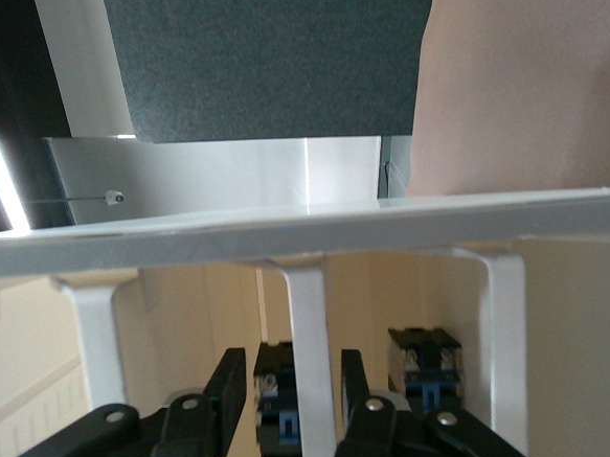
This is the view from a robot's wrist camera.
Estimate the distance from the camera to the surface at <501, 49>. (in cm) Return JSON. -> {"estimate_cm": 31.5}
Let me know how far beyond the surface at <82, 269> the surface at <78, 390> sits along the viewing direction. (in cm) Return JSON. -> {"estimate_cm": 8.7}
Between the surface at <501, 49> and the surface at <221, 455>, what's the distance? (in cm) Return JSON. -> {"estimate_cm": 33.7}
The surface at <221, 455> is how far from the camera? (in cm) Return JSON. -> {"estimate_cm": 12.6}
